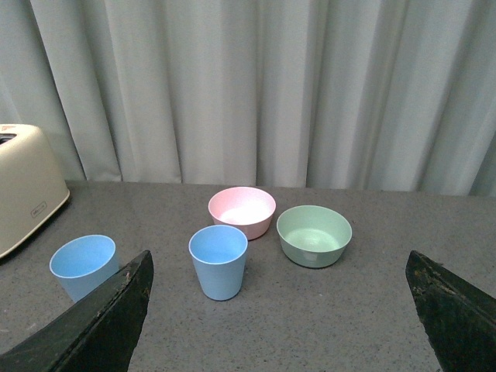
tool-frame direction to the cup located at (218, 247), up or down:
Down.
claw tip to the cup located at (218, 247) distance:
358 mm.
